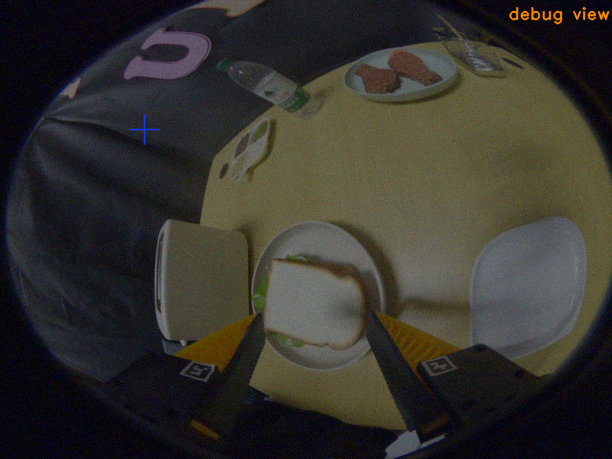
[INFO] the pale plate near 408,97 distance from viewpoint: 21.4 centimeters
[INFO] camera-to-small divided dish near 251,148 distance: 47.1 centimeters
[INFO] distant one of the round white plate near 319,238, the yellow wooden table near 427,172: the round white plate
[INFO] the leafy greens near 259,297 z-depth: 27.6 centimeters
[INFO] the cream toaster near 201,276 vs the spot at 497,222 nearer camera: the spot at 497,222
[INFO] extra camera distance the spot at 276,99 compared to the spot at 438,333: 15.9 centimeters
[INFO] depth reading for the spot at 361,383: 18.3 centimeters
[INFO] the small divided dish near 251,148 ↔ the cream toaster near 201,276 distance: 36.1 centimeters
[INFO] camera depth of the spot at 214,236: 33.9 centimeters
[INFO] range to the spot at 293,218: 33.2 centimeters
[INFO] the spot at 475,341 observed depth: 11.5 centimeters
